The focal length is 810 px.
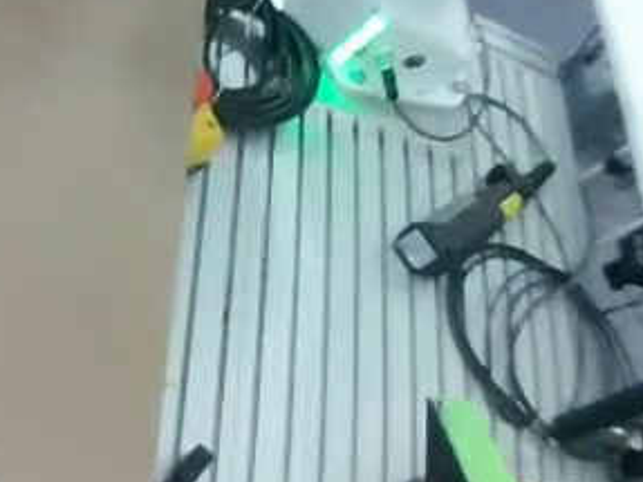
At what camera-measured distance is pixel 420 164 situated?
0.74 meters

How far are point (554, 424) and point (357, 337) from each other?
18.9 cm

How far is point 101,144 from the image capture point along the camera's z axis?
0.47 m

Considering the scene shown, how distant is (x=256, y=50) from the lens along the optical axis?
627 mm

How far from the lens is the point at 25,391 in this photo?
38.6 centimetres

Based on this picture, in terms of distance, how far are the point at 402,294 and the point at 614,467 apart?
25.9 cm

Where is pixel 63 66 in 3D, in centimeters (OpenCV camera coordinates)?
(-15.8, -10.9, 47.8)

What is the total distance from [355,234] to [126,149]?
0.25 metres

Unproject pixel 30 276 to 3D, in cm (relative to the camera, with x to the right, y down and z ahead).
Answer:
(-15.4, 2.0, 41.3)

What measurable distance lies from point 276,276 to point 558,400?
0.28 m

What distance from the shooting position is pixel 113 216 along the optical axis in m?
0.46

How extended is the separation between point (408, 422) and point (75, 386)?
299 millimetres

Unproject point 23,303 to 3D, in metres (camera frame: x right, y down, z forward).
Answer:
(-0.155, 0.034, 0.405)

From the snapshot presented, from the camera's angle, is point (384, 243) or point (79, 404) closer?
point (79, 404)

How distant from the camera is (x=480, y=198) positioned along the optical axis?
700mm

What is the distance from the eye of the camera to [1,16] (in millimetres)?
465

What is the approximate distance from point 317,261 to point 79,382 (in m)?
0.28

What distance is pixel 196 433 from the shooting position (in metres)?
0.54

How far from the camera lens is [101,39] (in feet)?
1.64
